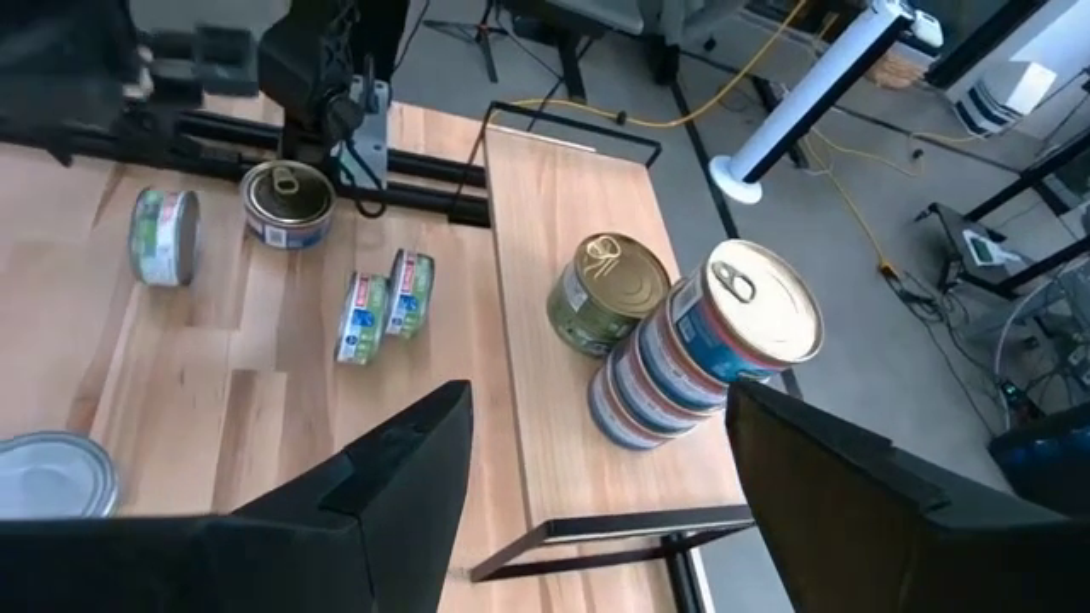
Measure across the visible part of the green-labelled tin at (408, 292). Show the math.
Actual size ≈ 8.0 cm
Edges: (400, 336), (417, 253)
Size in pixels = √((417 - 400)² + (336 - 253)²) = 85 px
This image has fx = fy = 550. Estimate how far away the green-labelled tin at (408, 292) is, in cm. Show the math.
Depth = focal length × actual size / size in pixels = 550 × 8.0 / 85 = 51.8 cm
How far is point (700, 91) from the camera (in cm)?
304.5
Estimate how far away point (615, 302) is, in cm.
42.5
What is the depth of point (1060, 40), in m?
4.246
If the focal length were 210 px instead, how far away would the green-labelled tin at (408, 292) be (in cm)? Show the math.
Depth = focal length × actual size / size in pixels = 210 × 8.0 / 85 = 19.8 cm
